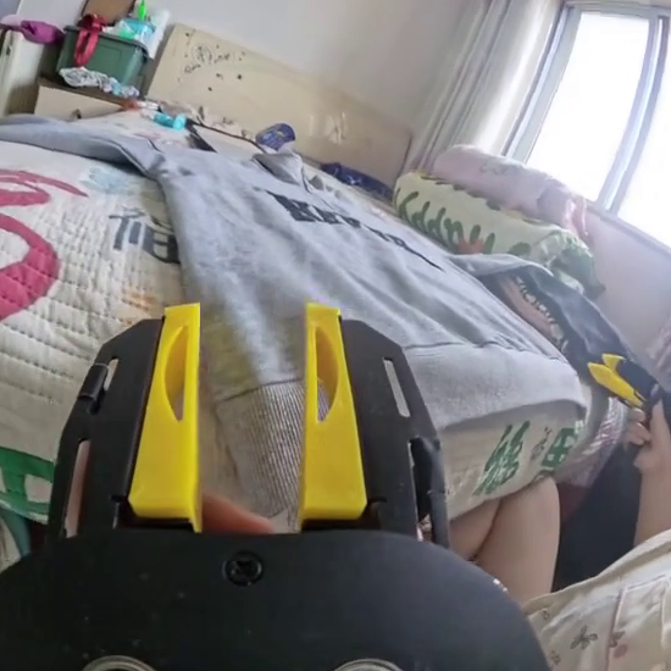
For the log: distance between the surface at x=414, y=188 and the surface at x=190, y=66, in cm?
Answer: The distance is about 226.6 centimeters.
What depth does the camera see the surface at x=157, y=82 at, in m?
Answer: It's roughly 2.234 meters from the lens.
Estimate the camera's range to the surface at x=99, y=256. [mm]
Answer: It's 268 millimeters away.
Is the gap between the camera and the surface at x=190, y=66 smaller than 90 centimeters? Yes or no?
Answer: no
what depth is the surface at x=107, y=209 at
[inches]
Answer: 13.1 inches, roughly.
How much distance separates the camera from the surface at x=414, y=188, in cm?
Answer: About 236.3 centimeters from the camera.
